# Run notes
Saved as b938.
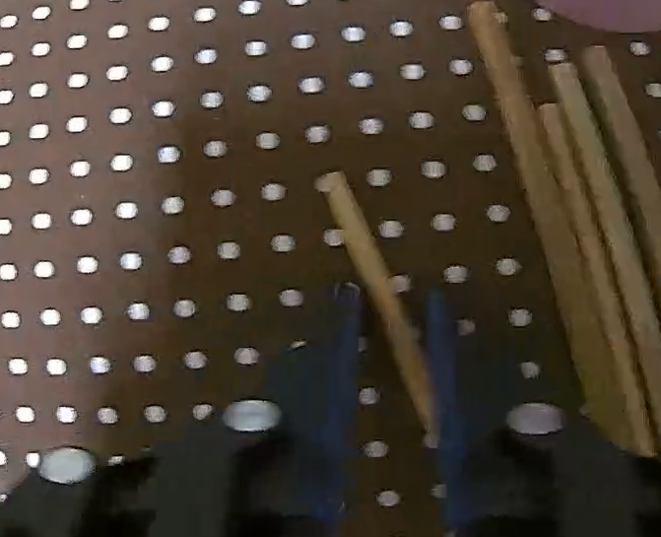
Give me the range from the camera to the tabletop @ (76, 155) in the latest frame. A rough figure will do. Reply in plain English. Estimated at 5 inches.
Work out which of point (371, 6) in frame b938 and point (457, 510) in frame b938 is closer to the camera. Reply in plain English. Should be point (457, 510) in frame b938.
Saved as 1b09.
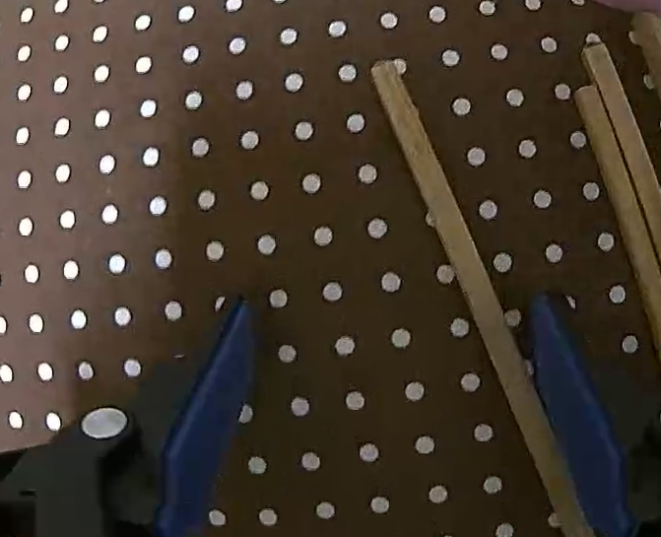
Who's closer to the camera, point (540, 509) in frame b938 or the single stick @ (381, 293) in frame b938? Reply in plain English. Point (540, 509) in frame b938.
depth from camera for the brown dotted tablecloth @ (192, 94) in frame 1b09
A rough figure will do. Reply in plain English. Its depth is about 5 inches.
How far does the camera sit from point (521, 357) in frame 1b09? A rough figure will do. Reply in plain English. Looks like 5 inches.
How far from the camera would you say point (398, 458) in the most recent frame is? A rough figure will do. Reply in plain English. Somewhere near 5 inches.
